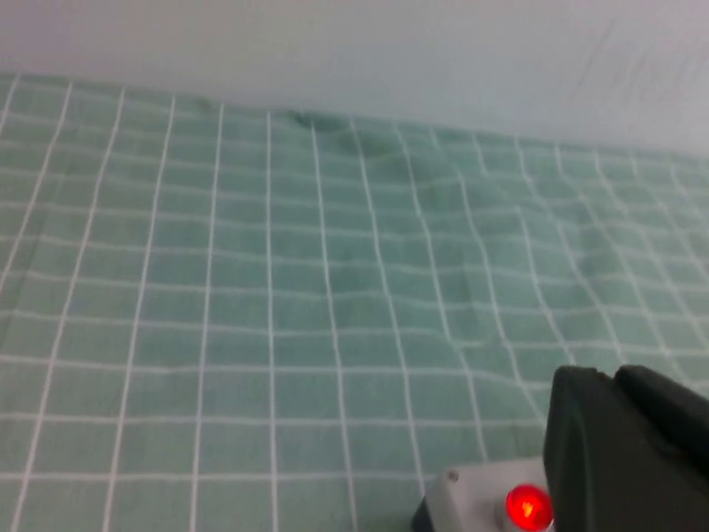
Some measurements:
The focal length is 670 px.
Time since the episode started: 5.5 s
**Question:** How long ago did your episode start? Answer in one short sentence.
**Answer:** It started 5.5 seconds ago.

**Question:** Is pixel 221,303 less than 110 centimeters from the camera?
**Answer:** Yes

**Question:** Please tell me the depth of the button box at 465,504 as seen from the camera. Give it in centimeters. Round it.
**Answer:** Around 36 centimeters

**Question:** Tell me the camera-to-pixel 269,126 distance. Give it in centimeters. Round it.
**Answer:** Around 68 centimeters

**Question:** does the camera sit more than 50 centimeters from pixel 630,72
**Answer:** Yes

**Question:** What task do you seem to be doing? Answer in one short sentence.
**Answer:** I seem to be reaching for a grey box with a red button, perhaps to press it.

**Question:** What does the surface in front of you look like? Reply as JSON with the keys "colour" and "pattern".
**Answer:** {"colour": "green", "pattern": "white grid lines"}

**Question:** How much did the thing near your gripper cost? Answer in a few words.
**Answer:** Can't tell from the photo.

